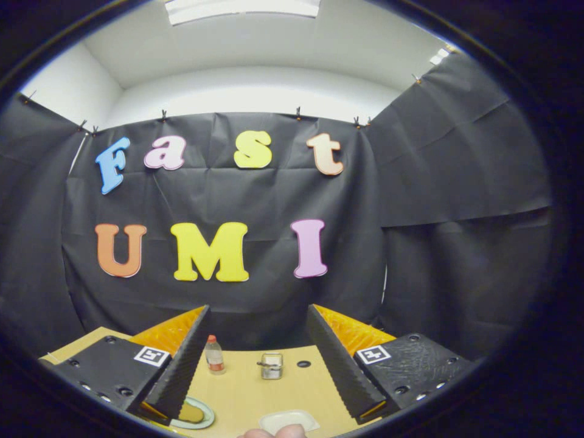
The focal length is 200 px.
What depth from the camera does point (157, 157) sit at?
81.4 centimetres

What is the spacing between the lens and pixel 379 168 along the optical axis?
101.2cm

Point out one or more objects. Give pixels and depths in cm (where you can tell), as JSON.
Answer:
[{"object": "small metal toaster", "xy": [271, 366], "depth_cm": 46.6}, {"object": "white tray", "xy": [288, 419]}, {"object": "orange cap", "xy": [213, 339]}, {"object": "round plate", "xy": [198, 419]}, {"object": "wooden table", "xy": [243, 389]}]

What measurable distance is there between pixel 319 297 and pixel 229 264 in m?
0.491

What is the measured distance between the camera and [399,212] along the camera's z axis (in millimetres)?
882

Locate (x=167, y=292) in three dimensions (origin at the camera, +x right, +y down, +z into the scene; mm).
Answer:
(-587, 413, 744)

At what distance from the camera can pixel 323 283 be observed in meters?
0.938

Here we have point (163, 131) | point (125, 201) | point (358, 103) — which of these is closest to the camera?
point (125, 201)

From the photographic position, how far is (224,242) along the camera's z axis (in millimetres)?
854

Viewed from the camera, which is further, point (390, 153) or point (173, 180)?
point (390, 153)

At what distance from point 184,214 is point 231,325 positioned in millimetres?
667

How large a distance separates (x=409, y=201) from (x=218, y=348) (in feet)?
3.398

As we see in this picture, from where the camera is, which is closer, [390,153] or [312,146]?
[390,153]

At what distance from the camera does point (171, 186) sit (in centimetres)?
82.2

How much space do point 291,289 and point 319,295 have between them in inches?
6.15

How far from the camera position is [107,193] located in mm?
702

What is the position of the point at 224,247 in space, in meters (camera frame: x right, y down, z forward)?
(-0.304, 0.149, 0.852)

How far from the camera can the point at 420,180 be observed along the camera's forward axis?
72.6 centimetres
